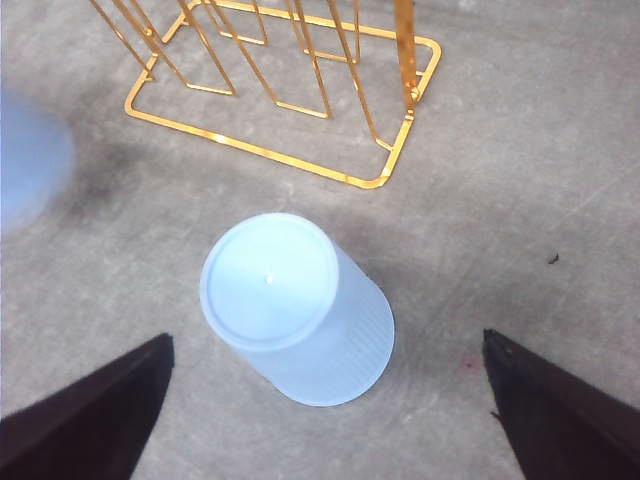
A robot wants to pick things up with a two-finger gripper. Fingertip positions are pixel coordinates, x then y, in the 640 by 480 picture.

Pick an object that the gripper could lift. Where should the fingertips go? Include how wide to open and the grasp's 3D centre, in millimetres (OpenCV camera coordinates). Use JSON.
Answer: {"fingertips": [[240, 382], [364, 247]], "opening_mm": 79, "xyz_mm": [-11, 32, 198]}

